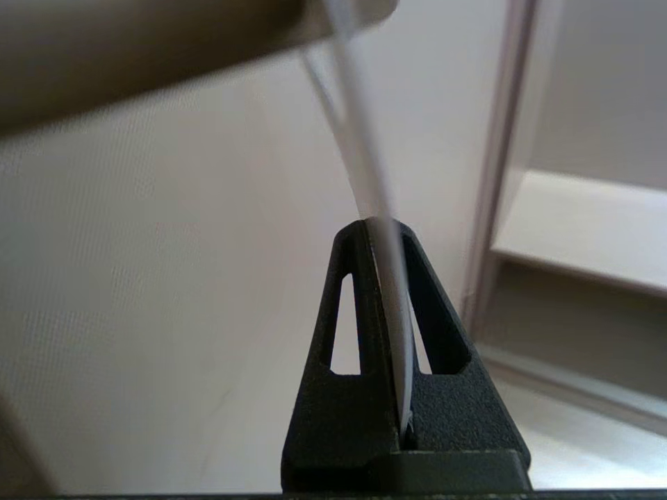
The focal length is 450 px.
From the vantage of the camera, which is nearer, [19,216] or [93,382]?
[19,216]

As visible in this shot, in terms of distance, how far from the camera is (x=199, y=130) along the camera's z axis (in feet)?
0.576

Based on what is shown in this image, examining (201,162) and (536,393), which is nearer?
(201,162)

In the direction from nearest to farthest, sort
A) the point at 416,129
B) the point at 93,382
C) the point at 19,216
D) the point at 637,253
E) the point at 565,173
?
the point at 19,216
the point at 93,382
the point at 416,129
the point at 637,253
the point at 565,173

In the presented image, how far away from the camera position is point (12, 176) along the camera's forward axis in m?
0.121

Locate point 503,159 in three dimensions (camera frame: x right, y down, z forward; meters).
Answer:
(0.317, -0.170, 0.856)

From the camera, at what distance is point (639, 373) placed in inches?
42.09

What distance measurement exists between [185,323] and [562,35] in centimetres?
117.8

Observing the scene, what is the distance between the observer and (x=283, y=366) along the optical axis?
0.298m

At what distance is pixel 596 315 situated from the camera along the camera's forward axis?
1.224 metres

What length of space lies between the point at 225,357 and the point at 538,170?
121.5cm

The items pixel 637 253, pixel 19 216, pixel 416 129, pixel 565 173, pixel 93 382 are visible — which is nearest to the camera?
pixel 19 216

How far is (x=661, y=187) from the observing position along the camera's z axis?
3.707 ft

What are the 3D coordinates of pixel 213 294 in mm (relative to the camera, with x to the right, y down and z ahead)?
(-56, 21, 211)

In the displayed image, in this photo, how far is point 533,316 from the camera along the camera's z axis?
1230 millimetres

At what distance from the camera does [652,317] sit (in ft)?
3.961

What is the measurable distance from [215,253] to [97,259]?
0.061 metres

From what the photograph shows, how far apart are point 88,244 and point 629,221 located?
3.845 feet

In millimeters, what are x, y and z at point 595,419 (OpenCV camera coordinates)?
(607, 394, 1044)

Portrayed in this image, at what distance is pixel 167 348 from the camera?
0.191m

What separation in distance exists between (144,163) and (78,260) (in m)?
0.040

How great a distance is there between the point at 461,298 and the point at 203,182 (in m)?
0.841

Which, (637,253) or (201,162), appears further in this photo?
(637,253)
